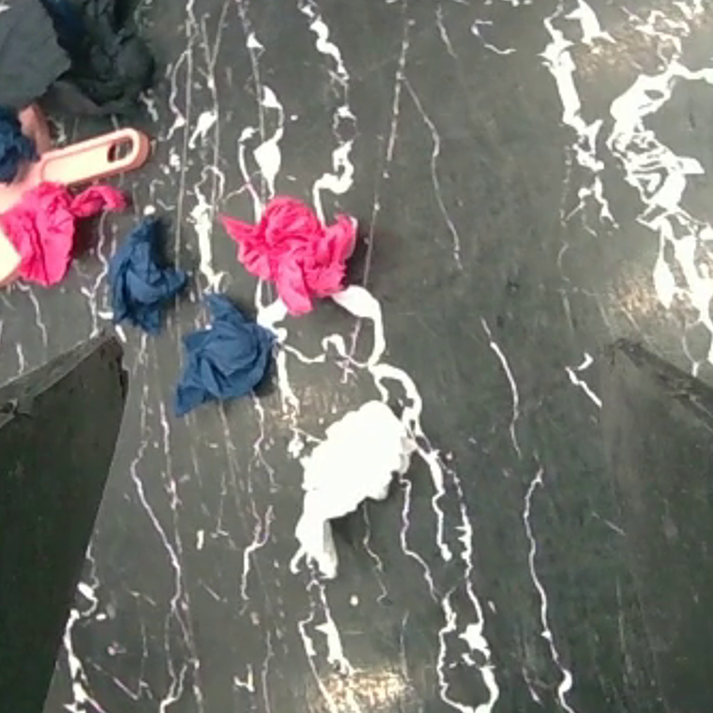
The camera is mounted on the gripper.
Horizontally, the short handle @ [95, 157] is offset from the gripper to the left.
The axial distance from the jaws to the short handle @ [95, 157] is twenty-six centimetres.
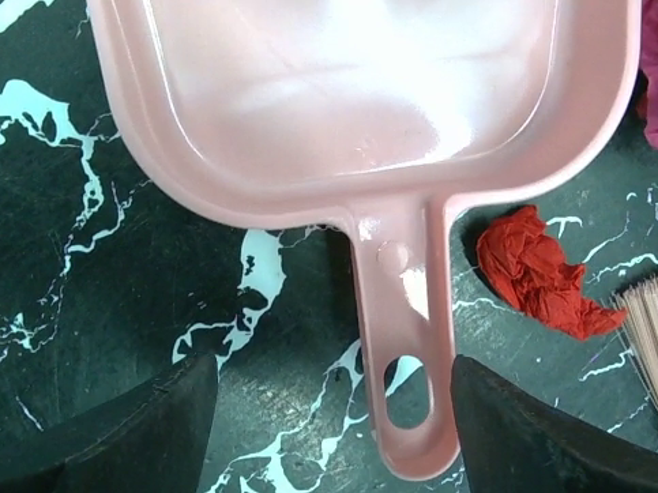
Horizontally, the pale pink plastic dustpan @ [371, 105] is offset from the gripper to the right.
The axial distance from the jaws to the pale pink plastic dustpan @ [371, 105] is seven centimetres.
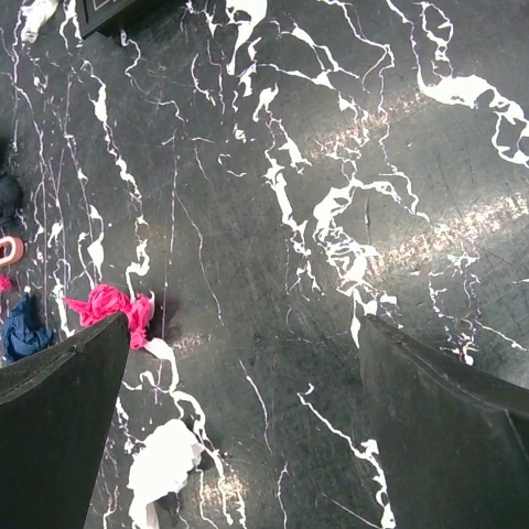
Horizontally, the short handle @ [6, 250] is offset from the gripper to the left.
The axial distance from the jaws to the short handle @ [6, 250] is sixteen centimetres.
